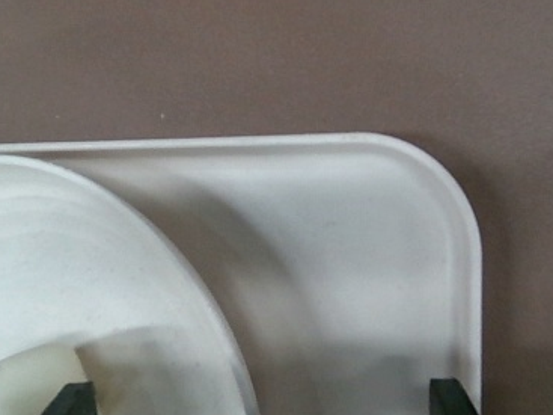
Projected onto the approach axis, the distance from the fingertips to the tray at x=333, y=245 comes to 1.6cm.
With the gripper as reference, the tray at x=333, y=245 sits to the right.
